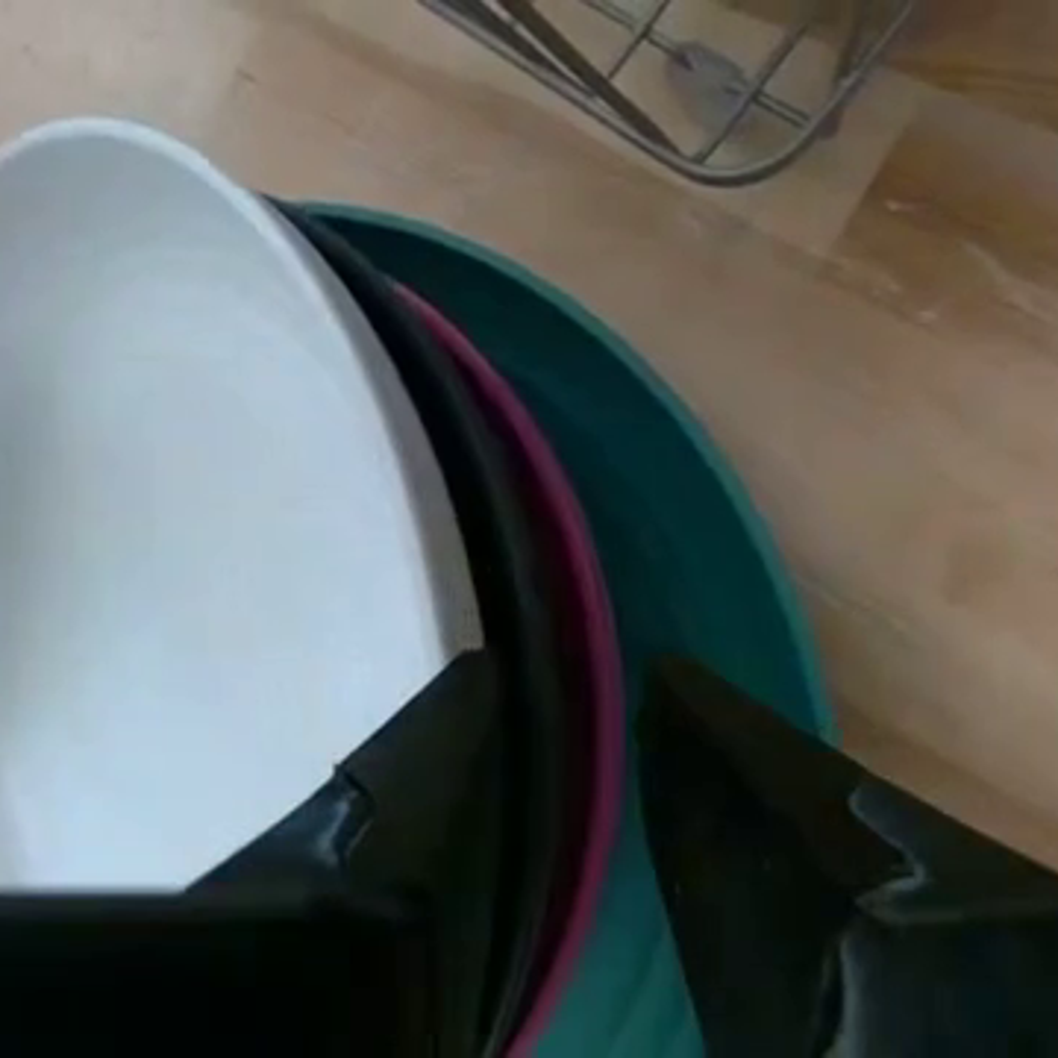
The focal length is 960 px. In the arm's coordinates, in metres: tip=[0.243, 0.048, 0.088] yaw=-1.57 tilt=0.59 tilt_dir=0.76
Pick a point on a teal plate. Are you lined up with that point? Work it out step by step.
Teal plate: at (703, 598)
Where the gripper would land: (739, 650)
Error right in the image ≈ -0.003 m
Error up in the image ≈ 0.011 m
Image right, in the arm's axes = (cos(yaw), sin(yaw)) = (cos(-1.57), sin(-1.57)) = (0.001, -1.000)
Image up, in the arm's axes = (-sin(yaw), cos(yaw)) = (1.000, 0.001)
Move = error right × image right + error up × image up = -0.003 × (0.001, -1.000) + 0.011 × (1.000, 0.001) = (0.011, 0.003) m
Goal = tip + move = (0.243, 0.048) + (0.011, 0.003) = (0.254, 0.051) m
Distance to move = √(0.011² + 0.003²) = 0.011 m
Lined up (within 0.02 m)? 0.011 < 0.02, so yes
